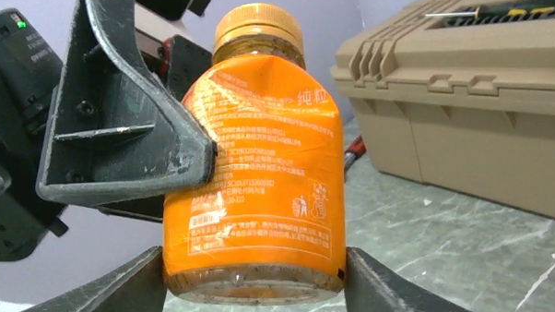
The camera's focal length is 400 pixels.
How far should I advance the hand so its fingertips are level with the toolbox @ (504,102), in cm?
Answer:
approximately 24.2 centimetres
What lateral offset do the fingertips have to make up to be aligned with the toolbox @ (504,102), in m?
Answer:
right: 0.229 metres
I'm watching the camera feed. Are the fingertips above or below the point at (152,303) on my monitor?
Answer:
above
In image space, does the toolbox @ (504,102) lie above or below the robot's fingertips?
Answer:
above
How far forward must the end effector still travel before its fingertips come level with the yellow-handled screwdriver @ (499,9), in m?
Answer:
approximately 0.360 metres
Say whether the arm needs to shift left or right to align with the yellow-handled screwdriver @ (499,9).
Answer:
right
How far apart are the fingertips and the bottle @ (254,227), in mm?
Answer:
approximately 33 millimetres
